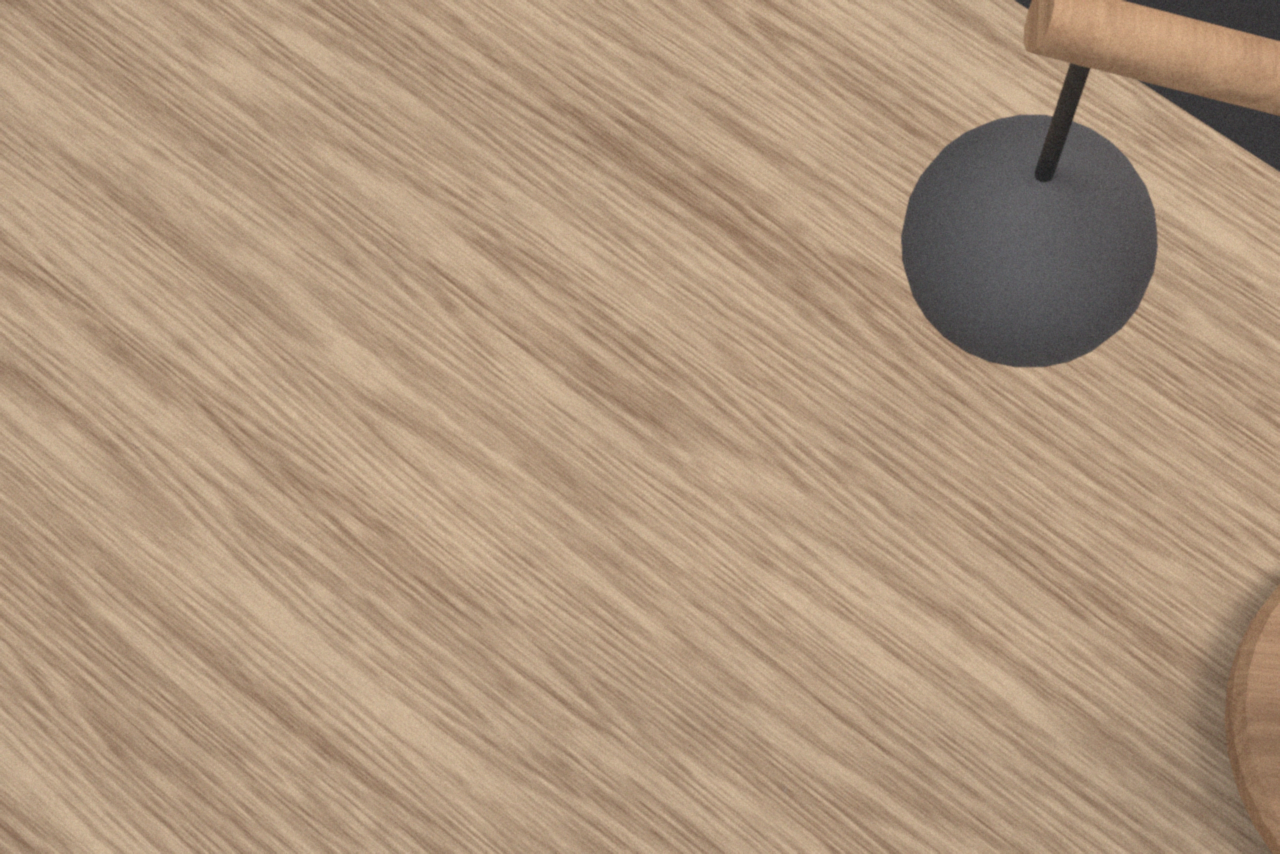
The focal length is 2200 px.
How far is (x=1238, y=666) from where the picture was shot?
59.8 centimetres

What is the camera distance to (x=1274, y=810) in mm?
579

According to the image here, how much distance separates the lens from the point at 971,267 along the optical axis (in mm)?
356

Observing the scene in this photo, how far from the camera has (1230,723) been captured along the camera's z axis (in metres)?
0.595

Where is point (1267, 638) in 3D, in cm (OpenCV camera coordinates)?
(17.1, 5.8, 59.9)

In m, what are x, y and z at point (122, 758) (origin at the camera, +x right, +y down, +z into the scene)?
(-0.141, 0.090, 0.599)

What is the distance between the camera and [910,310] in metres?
0.655

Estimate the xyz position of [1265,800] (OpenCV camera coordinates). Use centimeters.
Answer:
(16.6, 9.9, 58.1)

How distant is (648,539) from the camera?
62.5 centimetres

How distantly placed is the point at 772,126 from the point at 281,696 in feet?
0.757

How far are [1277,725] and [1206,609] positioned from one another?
0.042 meters

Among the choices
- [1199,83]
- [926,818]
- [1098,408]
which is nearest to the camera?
[1199,83]

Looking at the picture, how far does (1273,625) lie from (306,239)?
0.992 feet

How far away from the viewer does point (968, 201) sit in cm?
35.6

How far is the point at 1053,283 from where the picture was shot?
1.157 ft

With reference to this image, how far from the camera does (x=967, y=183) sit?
1.172ft

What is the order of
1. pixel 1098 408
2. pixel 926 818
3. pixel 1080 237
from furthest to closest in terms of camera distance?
pixel 1098 408
pixel 926 818
pixel 1080 237

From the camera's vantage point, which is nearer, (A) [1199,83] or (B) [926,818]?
(A) [1199,83]

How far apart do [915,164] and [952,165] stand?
31.8 centimetres

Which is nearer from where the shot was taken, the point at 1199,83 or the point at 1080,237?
the point at 1199,83

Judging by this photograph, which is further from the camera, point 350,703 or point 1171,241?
point 1171,241

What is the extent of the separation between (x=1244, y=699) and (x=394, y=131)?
0.995ft

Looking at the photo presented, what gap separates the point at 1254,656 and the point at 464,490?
0.736ft
